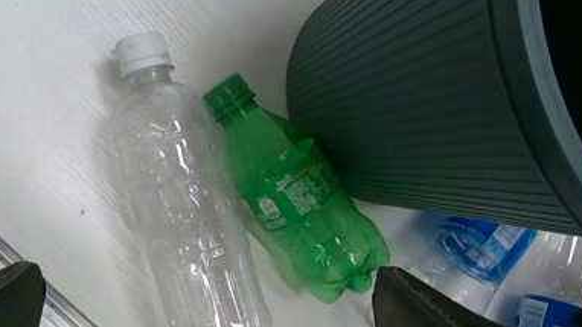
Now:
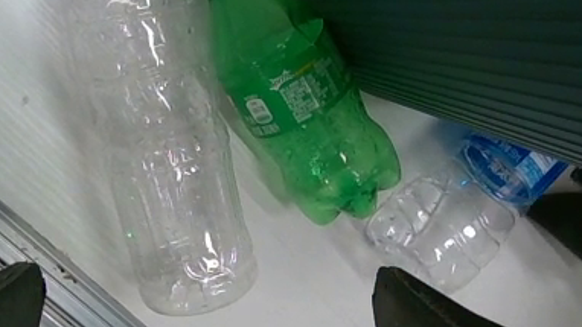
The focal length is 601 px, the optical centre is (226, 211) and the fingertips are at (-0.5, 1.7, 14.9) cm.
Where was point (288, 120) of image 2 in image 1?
[292, 213]
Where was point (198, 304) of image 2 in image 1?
out of view
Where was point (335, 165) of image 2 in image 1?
[333, 248]
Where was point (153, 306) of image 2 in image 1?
out of view
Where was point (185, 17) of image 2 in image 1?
[206, 139]
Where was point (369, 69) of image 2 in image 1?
[353, 174]
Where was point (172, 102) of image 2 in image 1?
[201, 200]
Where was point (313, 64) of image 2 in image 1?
[308, 169]
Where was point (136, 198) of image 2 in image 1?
[174, 278]
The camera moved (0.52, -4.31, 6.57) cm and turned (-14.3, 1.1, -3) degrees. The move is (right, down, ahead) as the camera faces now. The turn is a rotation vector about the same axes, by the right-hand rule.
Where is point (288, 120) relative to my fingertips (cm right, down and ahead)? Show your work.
In image 1: (292, 213)
Lens distortion: small
With the camera's turn undone = (292, 213) rotated by (14.3, -1.1, 3) degrees = (286, 63)
Disparity in y = 63 − 120 = -57 px
Pixels from centre = 63 − 211 = -148 px
Depth = (focal length × move down − pixels from centre × move ahead) / disparity = (601 × (-4.31) − (-148) × 6.57) / (-57) = (-2590.31 − (-972.36)) / (-57) = -1617.95 / (-57) = 28.4 cm
Right of the camera = (x − centre x) × depth / focal length = (288 − 226) × 28.4 / 601 = 2.9 cm
Down from the camera = (y − centre y) × depth / focal length = (120 − 211) × 28.4 / 601 = -4.3 cm
From the fingertips = (right, down, depth) − fingertips = (2.9, -4.3, 28.4) − (-0.5, 1.7, 14.9) = (3.4, -6.0, 13.5) cm
Is that point where the fingertips would close? no
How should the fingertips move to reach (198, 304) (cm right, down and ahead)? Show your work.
In image 1: out of view, so can't triangulate
Depth ≈ 29.8 cm
Right of the camera = (x − centre x) × depth / focal length = (198 − 226) × 29.8 / 601 = -1.4 cm
Down from the camera = (y − centre y) × depth / focal length = (304 − 211) × 29.8 / 601 = 4.6 cm
From the fingertips = (right, down, depth) − fingertips = (-1.4, 4.6, 29.8) − (-0.5, 1.7, 14.9) = (-0.9, 2.9, 14.9) cm
Is that point where the fingertips would close? no
